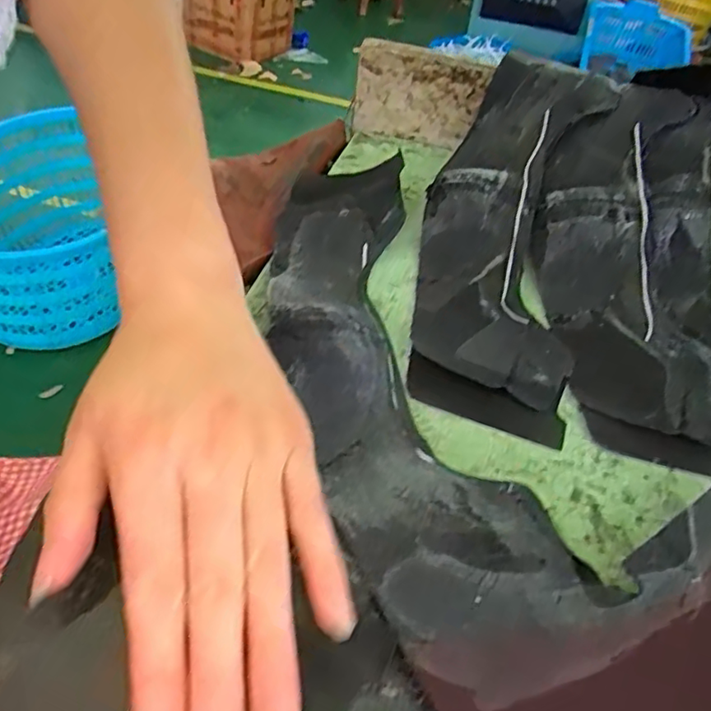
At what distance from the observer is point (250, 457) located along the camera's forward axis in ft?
0.696

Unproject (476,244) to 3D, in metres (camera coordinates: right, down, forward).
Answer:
(0.078, -0.071, 0.388)

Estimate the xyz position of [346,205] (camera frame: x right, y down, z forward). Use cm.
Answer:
(-0.6, -10.3, 41.3)

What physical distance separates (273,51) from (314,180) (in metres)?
2.454

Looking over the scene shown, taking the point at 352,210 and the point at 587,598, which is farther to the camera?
the point at 352,210

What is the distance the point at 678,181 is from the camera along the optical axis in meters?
0.399

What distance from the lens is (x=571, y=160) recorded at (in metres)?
0.435

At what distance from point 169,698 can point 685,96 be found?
0.494m

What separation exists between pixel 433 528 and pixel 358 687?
66mm

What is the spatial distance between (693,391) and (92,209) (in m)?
1.642

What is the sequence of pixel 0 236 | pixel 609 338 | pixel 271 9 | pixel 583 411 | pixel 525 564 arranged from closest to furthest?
pixel 525 564, pixel 583 411, pixel 609 338, pixel 0 236, pixel 271 9

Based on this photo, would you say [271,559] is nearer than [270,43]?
Yes

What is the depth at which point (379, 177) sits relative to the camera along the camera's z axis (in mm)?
434

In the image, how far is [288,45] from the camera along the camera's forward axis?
264.0 centimetres

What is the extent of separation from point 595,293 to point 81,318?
1.149 m

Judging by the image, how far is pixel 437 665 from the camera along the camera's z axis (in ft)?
0.635

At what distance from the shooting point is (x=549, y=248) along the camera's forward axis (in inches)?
15.17

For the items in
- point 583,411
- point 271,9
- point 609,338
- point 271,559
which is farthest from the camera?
point 271,9

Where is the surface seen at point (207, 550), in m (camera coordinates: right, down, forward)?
(-0.048, 0.063, 0.194)

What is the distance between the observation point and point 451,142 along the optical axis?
0.506 metres

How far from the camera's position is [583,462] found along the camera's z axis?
297 mm

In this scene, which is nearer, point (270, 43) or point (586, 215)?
point (586, 215)

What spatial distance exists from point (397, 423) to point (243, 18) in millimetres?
2484
